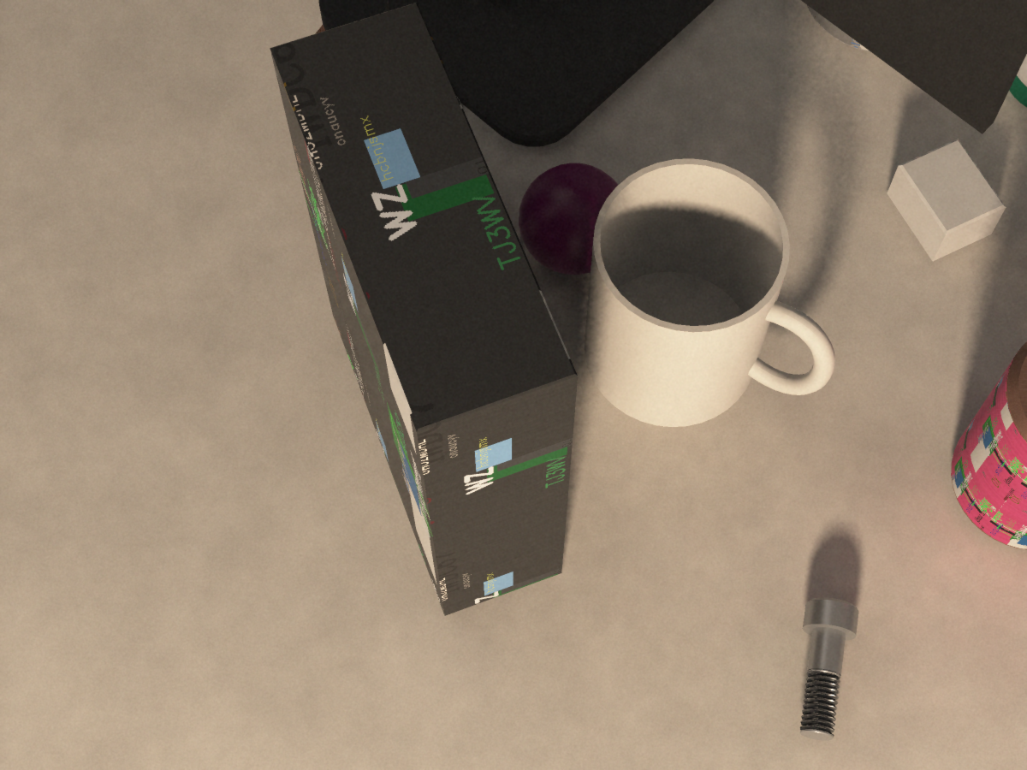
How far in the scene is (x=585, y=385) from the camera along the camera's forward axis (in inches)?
33.17

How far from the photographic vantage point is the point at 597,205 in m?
0.822

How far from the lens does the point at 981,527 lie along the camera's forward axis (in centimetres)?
80.5

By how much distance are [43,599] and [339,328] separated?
0.639 feet

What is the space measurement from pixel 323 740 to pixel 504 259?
0.283 meters

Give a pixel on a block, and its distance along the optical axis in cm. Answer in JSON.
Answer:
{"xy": [946, 199], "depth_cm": 84.9}

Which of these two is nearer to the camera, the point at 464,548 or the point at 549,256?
the point at 464,548

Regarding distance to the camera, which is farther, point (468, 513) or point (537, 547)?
point (537, 547)

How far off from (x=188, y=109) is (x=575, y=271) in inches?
9.38

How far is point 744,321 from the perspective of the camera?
734 millimetres

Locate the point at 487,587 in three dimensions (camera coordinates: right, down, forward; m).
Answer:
(-0.012, 0.095, 0.778)

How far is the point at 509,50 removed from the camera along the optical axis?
2.988 feet

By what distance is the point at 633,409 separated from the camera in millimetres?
826

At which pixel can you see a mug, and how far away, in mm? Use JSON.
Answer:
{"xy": [691, 275], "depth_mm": 863}

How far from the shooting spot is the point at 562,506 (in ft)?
2.333

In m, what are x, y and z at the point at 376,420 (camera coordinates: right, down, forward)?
(-0.066, 0.017, 0.798)

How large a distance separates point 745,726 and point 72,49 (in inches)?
20.30

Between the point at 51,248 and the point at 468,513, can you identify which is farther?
the point at 51,248

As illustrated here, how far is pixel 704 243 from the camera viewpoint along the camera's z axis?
829 millimetres
